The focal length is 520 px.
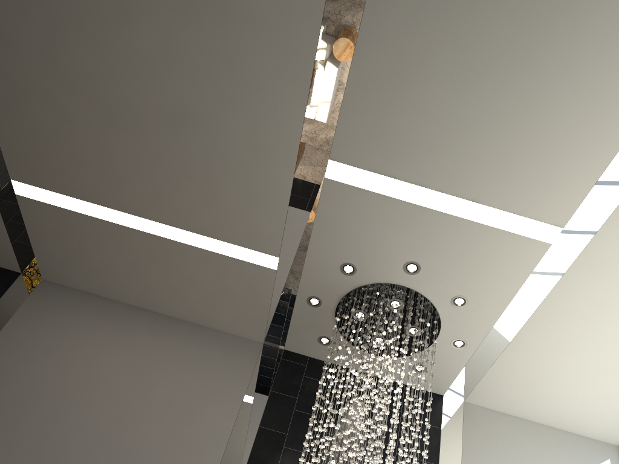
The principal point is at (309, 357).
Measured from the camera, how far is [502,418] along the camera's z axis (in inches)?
286

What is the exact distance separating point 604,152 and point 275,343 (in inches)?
173

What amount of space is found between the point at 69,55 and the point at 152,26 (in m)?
0.92

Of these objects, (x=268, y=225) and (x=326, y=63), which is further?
(x=268, y=225)

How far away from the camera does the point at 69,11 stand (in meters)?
4.42

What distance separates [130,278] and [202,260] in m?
1.20

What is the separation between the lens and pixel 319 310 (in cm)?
656

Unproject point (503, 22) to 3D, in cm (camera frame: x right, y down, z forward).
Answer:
(143, -245, 382)

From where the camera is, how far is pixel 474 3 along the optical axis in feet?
12.4

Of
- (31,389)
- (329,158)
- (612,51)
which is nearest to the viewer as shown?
(612,51)

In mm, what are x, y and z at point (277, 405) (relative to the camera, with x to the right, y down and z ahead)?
(-410, 628, 6735)

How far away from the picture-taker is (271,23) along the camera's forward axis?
416cm

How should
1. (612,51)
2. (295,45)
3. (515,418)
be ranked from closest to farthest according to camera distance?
(612,51) → (295,45) → (515,418)

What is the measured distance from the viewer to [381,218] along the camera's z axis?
5328 mm

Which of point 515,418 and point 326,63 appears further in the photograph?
point 515,418

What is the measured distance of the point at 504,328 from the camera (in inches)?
241

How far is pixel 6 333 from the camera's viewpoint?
21.8 ft

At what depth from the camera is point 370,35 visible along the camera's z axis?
13.4 feet

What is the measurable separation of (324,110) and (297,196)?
0.94 metres

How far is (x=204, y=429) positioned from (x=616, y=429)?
5.49 m

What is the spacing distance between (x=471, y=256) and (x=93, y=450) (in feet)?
15.4

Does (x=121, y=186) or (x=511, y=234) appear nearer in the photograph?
(x=511, y=234)

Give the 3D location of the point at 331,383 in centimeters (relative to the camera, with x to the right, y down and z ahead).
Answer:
(24, 29, 568)
